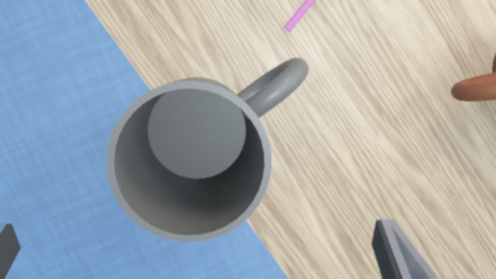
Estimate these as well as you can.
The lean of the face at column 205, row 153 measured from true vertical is 90 degrees.
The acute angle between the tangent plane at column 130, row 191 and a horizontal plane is 90 degrees.
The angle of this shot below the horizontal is 80 degrees.
